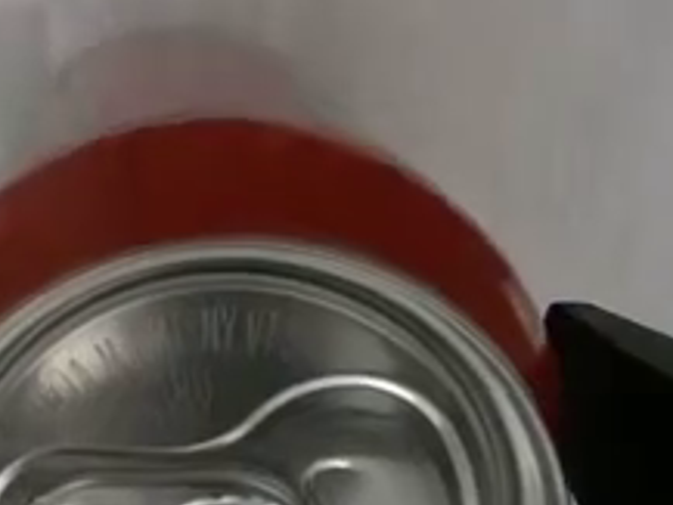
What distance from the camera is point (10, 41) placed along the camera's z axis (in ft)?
0.594

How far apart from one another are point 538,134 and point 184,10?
7.3 cm

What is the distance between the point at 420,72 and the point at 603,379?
10.7 centimetres

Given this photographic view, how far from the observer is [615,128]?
0.685 feet

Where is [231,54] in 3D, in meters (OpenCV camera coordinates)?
(-0.020, -0.038, 0.190)

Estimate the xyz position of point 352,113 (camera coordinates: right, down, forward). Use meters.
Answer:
(0.002, -0.027, 0.197)

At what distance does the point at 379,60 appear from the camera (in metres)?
0.196

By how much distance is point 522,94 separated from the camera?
0.667 ft

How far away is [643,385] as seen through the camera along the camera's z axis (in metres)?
0.097

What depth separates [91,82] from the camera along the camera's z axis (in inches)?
7.33

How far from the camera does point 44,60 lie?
183mm

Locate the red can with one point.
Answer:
(215, 413)

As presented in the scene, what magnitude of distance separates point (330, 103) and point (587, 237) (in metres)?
0.059

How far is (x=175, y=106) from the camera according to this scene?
19.0cm

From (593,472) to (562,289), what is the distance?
0.113 m
